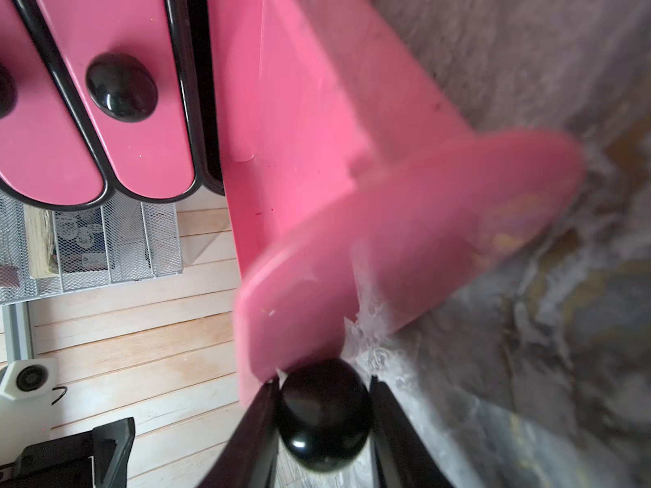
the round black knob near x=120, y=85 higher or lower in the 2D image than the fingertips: Higher.
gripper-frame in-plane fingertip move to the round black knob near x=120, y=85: 4.2 in left, then 3.6 in up.
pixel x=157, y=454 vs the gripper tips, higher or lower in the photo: Lower.
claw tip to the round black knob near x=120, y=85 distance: 6.7 in.
